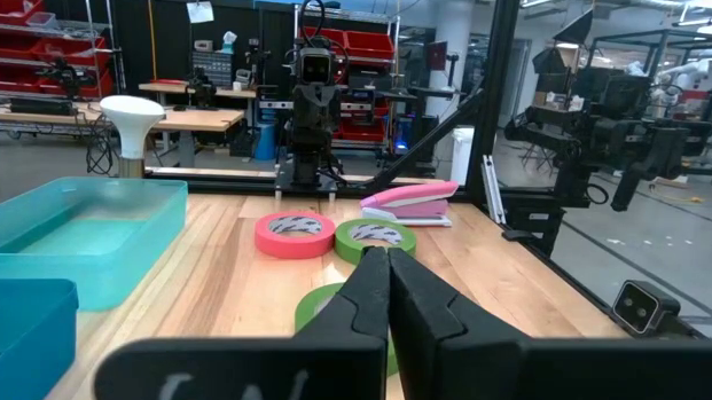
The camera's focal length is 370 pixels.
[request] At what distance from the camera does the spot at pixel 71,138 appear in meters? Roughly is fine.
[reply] ~3.5 m
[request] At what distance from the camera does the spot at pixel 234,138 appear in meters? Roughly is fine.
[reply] ~3.2 m
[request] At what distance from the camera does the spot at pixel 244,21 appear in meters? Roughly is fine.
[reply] ~3.4 m
